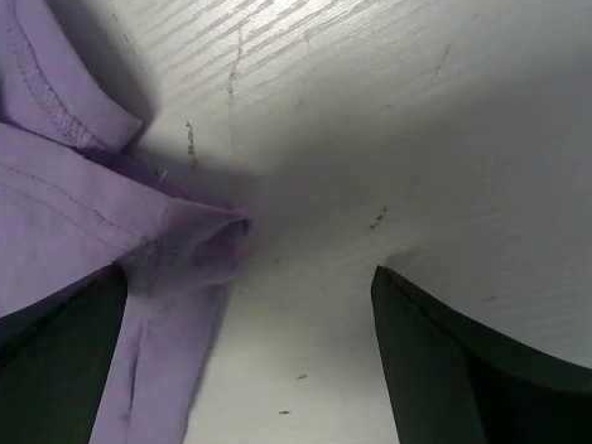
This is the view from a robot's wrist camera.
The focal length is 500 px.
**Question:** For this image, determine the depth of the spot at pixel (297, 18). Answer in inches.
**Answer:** It's 4.9 in away.

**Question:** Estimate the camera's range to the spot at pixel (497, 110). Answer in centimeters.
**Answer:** The spot at pixel (497, 110) sits about 12.3 cm away.

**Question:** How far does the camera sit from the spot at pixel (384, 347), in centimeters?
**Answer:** Approximately 13.7 cm.

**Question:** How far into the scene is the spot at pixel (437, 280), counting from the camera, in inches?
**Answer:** The depth is 5.9 in.

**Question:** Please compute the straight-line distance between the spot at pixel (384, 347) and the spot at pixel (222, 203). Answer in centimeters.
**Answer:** 6.5 cm

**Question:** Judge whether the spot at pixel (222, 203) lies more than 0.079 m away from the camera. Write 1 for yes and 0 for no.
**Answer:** 1

